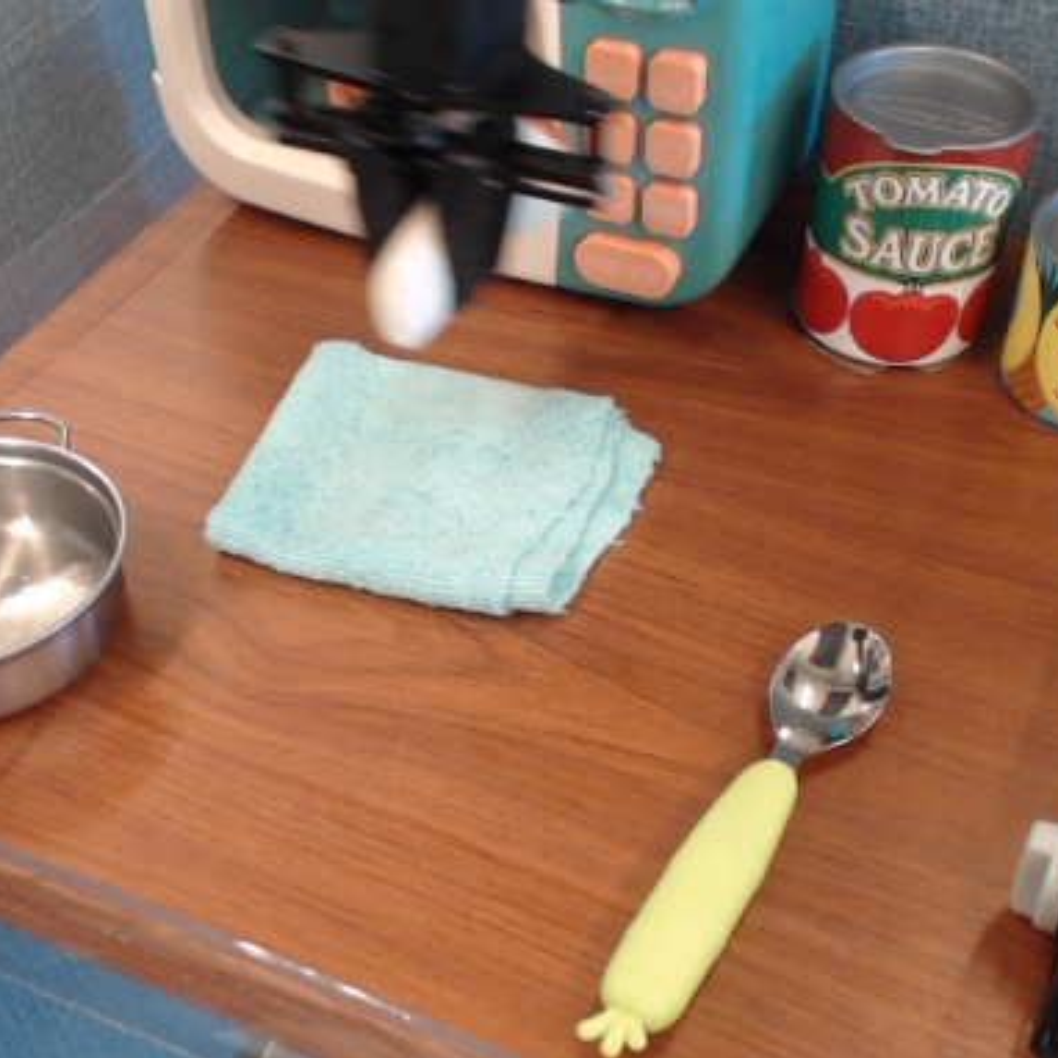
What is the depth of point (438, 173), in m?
0.467
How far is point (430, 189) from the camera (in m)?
0.493
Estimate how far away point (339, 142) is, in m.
0.474
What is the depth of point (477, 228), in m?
0.463
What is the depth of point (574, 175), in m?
0.450
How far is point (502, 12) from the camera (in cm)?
44.8
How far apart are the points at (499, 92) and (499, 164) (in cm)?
1.9
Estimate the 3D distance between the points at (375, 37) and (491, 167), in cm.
4.4
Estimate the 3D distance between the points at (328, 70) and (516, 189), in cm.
5.9
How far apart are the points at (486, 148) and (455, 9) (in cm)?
3.9
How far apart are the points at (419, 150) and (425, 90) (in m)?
0.024
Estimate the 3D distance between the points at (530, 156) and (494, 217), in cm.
1.9
